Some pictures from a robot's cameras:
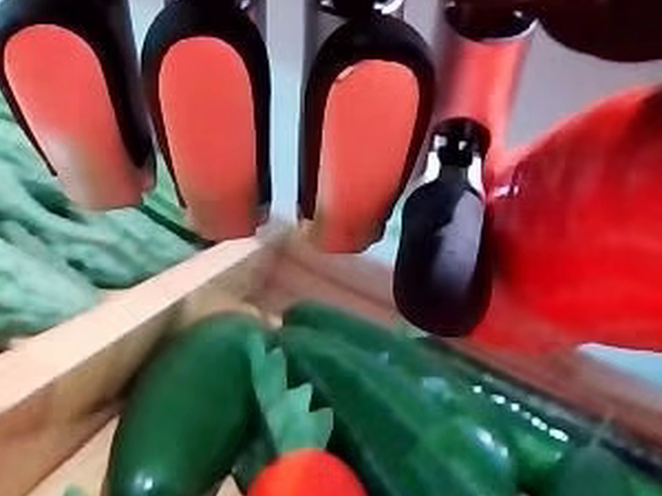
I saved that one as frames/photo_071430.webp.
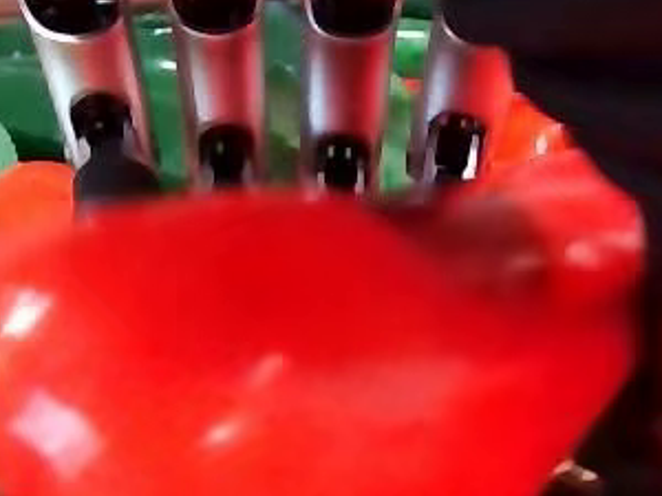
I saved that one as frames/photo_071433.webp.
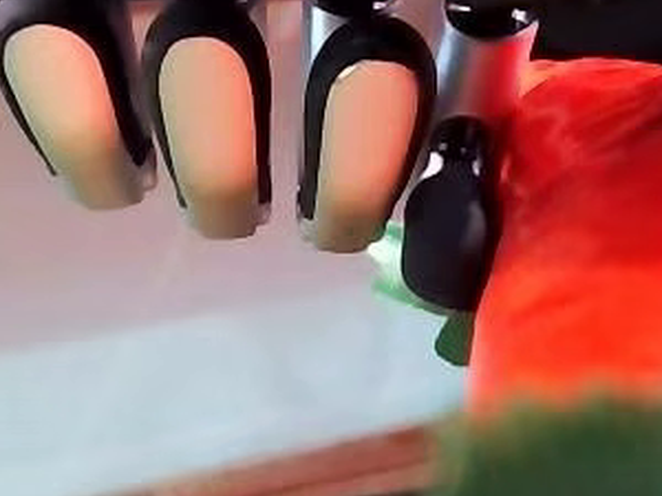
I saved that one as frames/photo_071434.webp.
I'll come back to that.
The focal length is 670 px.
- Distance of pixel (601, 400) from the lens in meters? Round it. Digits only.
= 0.08
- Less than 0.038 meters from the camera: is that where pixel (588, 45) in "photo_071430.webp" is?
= No.
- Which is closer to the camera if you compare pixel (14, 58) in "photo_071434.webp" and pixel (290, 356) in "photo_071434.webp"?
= pixel (14, 58) in "photo_071434.webp"
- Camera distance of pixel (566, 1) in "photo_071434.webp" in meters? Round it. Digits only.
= 0.07
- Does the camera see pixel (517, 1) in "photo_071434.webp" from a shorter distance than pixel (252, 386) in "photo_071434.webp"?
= Yes.
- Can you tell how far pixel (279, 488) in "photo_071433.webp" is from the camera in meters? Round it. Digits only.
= 0.07
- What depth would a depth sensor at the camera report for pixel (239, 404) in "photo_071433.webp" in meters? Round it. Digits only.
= 0.07
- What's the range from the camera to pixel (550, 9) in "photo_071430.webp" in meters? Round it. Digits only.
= 0.07
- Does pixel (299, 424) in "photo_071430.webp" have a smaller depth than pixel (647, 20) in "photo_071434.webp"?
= No.
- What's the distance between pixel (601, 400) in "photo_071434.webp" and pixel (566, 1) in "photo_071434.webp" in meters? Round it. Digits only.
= 0.04
